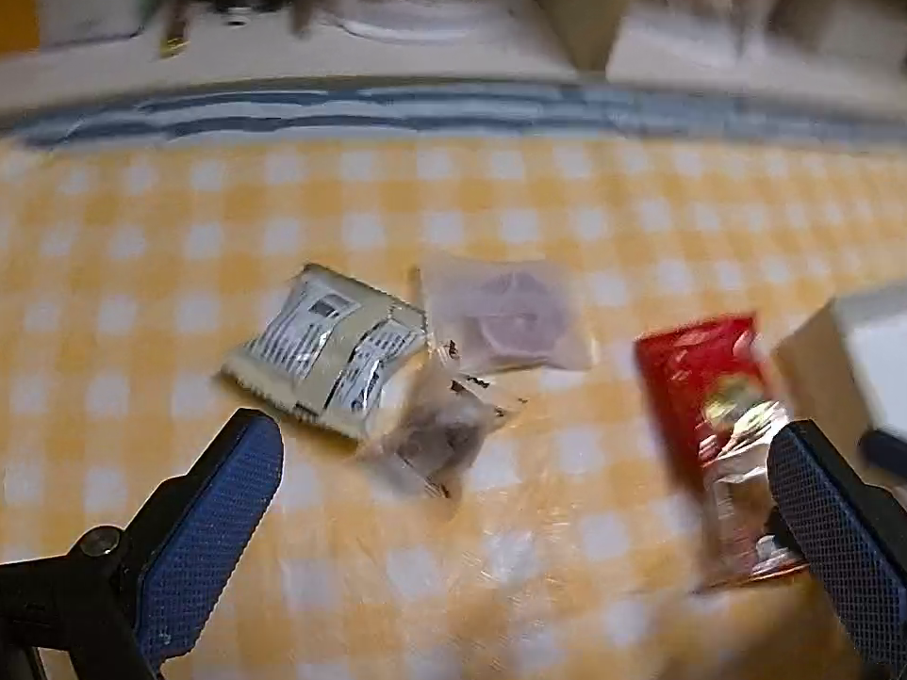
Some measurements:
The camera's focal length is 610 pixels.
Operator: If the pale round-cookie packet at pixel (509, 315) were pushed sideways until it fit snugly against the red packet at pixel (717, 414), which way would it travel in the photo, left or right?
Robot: right
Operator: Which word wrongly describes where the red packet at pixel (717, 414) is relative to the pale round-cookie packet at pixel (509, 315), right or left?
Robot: left
